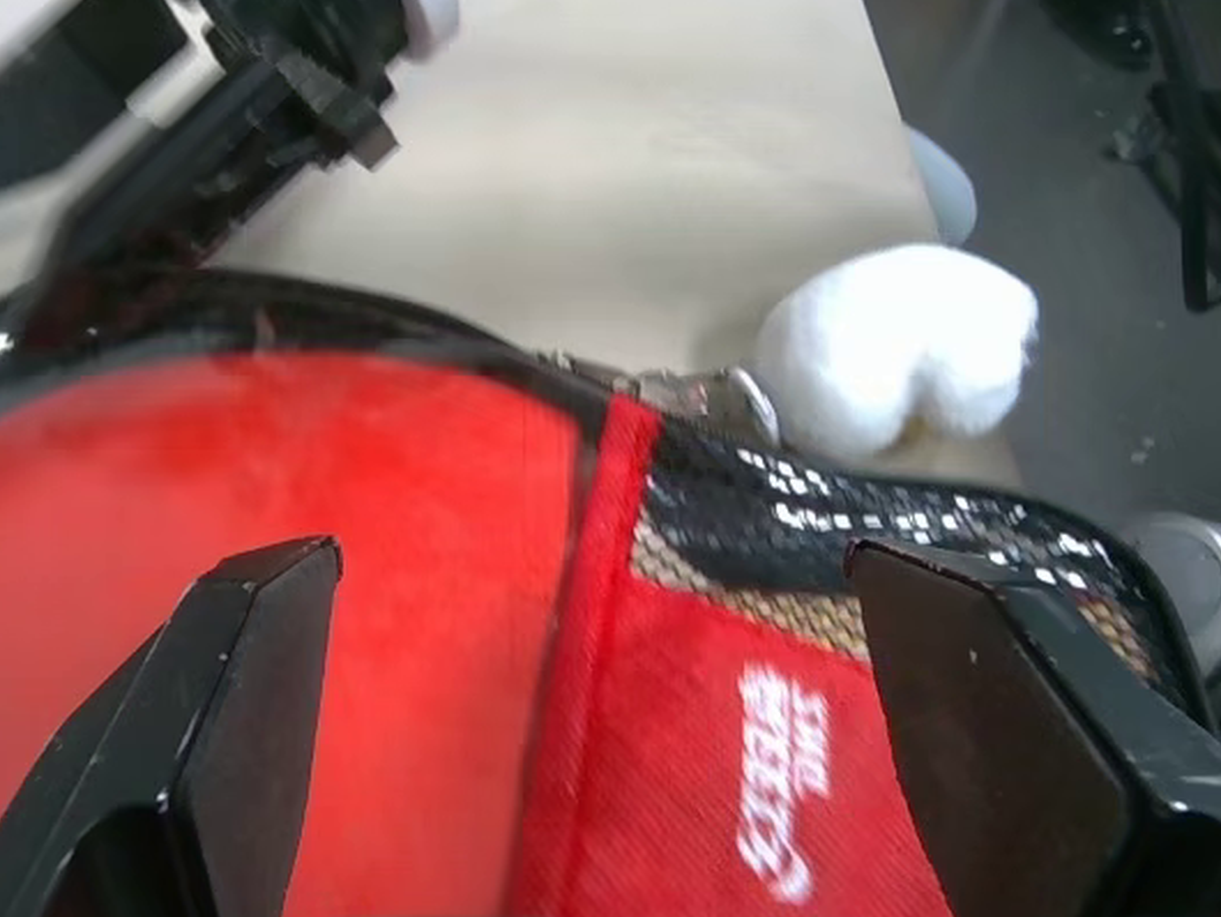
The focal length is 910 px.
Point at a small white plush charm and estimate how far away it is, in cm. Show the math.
Position in the image: (920, 330)
Edge pixels: (757, 377), (1035, 321)
Apparent size = sqrt((1035 - 757)^2 + (377 - 321)^2) = 284 px
True size ≈ 6.8 cm
Distance = focal length * true size / apparent size = 910 * 6.8 / 284 = 21.8 cm
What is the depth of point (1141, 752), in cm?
6.2
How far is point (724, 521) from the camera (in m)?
0.186
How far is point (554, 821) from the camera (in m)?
0.150
